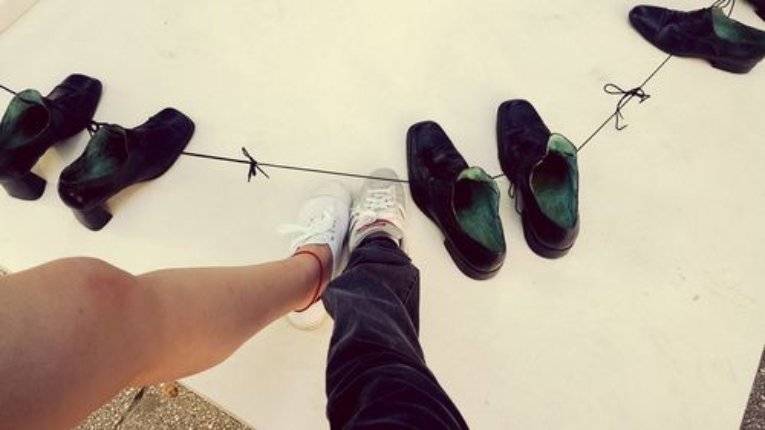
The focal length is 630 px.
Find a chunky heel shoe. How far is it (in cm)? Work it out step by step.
Pixel: (539, 178)
Edge pixels: (516, 100), (562, 256)
Size in pixels = sqrt((562 - 516)^2 + (256 - 100)^2) = 163 px
True size: about 26.5 cm
Distance = focal length * true size / size in pixels = 630 * 26.5 / 163 = 102.4 cm
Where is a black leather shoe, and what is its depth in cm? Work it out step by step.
Pixel: (456, 201)
Edge pixels: (415, 124), (494, 273)
Size in pixels = sqrt((494 - 415)^2 + (273 - 124)^2) = 169 px
True size: about 27.2 cm
Distance = focal length * true size / size in pixels = 630 * 27.2 / 169 = 101.4 cm
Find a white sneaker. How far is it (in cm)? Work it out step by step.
Pixel: (320, 231)
Edge pixels: (305, 329), (329, 182)
Size in pixels = sqrt((329 - 305)^2 + (329 - 182)^2) = 149 px
True size: about 24.6 cm
Distance = focal length * true size / size in pixels = 630 * 24.6 / 149 = 104.0 cm
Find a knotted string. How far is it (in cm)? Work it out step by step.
Pixel: (260, 164)
Edge pixels: (182, 153), (407, 182)
Size in pixels = sqrt((407 - 182)^2 + (182 - 153)^2) = 227 px
True size: about 40.4 cm
Distance = focal length * true size / size in pixels = 630 * 40.4 / 227 = 112.1 cm
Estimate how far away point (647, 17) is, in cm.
124.1
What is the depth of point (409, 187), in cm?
111.2
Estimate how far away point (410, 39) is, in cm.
125.4
